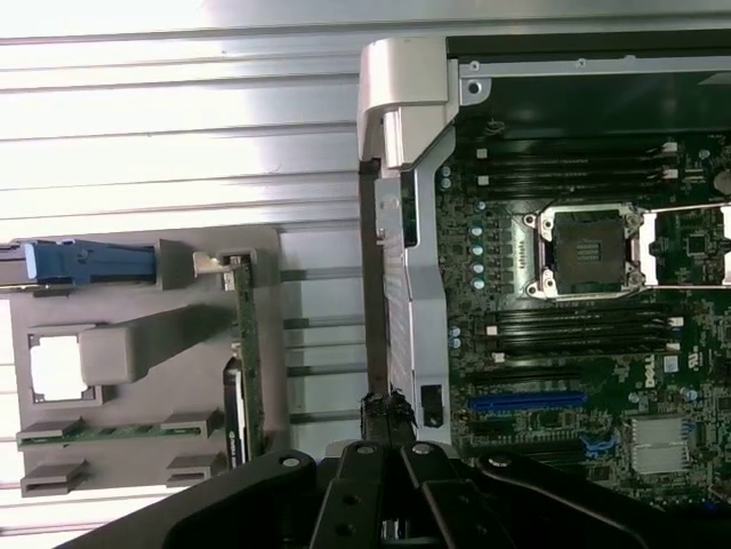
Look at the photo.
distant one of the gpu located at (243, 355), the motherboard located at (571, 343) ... the motherboard
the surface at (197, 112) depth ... 36.6cm
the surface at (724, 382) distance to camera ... 36.6cm
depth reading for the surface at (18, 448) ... 34.0cm
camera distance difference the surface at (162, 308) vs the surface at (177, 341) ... 5.9cm
